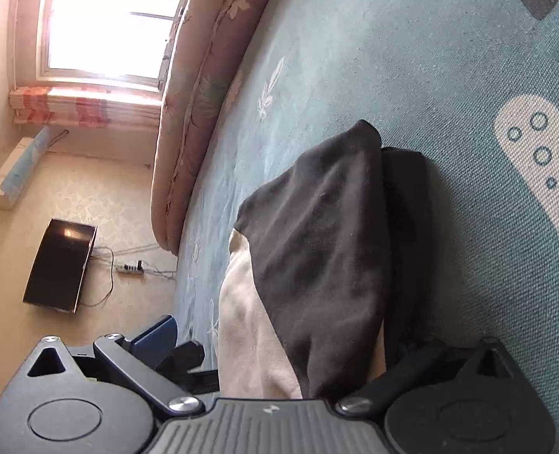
Can you see whether the spot at pixel (451,181) or the spot at pixel (136,192) is farther from the camera?
the spot at pixel (136,192)
Can you see whether the spot at pixel (468,271) or the spot at pixel (310,130) is farther from the camera?
the spot at pixel (310,130)
Can you see whether the spot at pixel (419,46) or the spot at pixel (505,162) is farther from the camera?
the spot at pixel (419,46)
In this image, is the spot at pixel (289,143) over 65 cm away from the camera?
no
